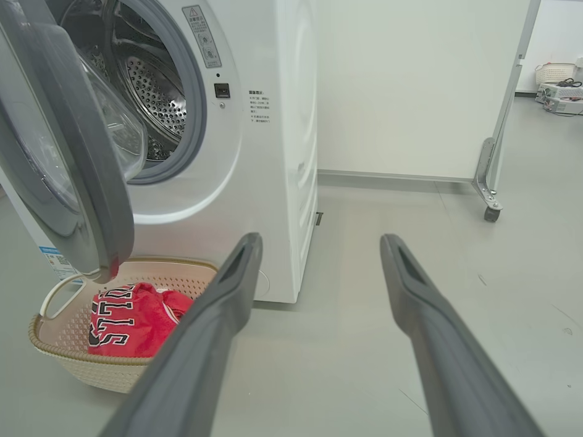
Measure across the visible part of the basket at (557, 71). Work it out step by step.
Actual size ≈ 32.0 cm
Edge pixels: (536, 75), (574, 69)
Size in pixels = √((574 − 536)² + (75 − 69)²) = 38 px
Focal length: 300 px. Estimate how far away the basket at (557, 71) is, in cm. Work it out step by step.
Distance from the camera = focal length × actual size / size in pixels = 300 × 32.0 / 38 = 252.6 cm
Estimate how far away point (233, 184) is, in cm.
50.6
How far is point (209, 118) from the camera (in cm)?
47.1
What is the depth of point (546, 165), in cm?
134.4
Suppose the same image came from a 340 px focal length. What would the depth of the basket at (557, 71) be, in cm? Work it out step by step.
Distance from the camera = focal length × actual size / size in pixels = 340 × 32.0 / 38 = 286.3 cm
